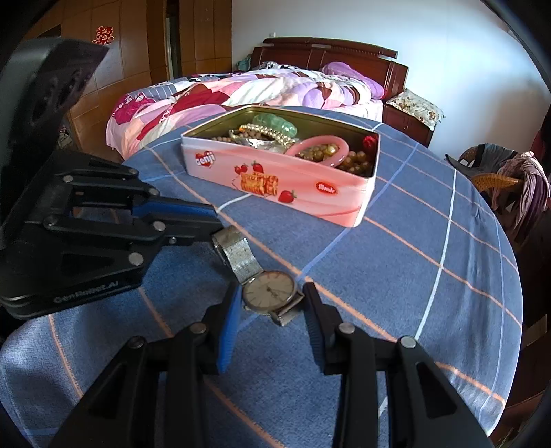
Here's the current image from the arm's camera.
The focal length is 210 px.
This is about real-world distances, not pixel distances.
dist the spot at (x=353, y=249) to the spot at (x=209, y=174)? 0.154m
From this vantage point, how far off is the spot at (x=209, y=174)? 0.205m
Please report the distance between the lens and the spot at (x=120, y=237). 0.081m
